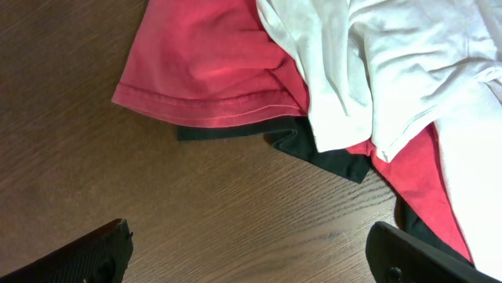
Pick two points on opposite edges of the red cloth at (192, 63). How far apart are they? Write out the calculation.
True size: about 13.0 cm
Edge pixels: (127, 63), (294, 63)
Size in pixels = 294 - 127 = 167 px
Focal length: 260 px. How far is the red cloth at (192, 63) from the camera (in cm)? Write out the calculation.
Depth = focal length * true size / size in pixels = 260 * 13.0 / 167 = 20.2 cm
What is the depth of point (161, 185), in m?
0.21
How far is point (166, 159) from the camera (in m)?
0.21
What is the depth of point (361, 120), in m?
0.18
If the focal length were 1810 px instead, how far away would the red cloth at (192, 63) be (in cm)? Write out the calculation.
Depth = focal length * true size / size in pixels = 1810 * 13.0 / 167 = 140.9 cm
